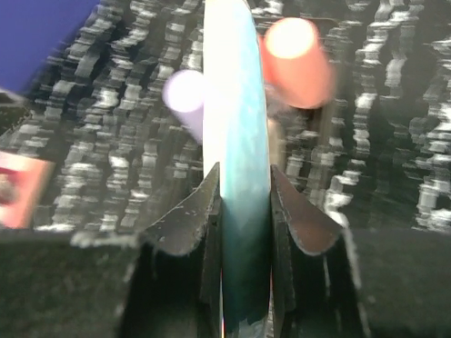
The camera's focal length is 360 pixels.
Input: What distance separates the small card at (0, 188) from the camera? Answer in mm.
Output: 680mm
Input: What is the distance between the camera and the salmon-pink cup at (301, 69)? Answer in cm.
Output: 46.1cm
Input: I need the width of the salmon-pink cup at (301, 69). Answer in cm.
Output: 7.5cm
